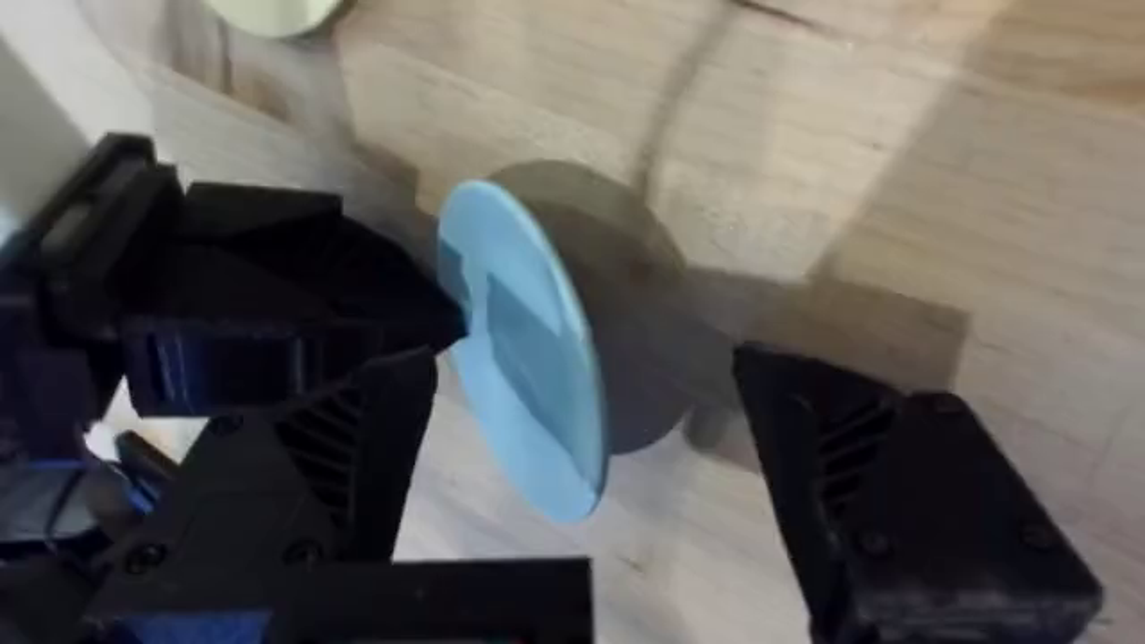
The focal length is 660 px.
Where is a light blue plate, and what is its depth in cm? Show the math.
Location: (523, 356)
Opposite edges: (461, 184), (585, 516)
Size in the image = √((585 - 461)² + (516 - 184)²) = 354 px
Actual size ≈ 11.0 cm
Depth = focal length × actual size / size in the image = 660 × 11.0 / 354 = 20.5 cm
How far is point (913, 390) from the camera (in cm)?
18.4
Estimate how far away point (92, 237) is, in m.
0.176
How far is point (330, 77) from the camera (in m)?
0.247
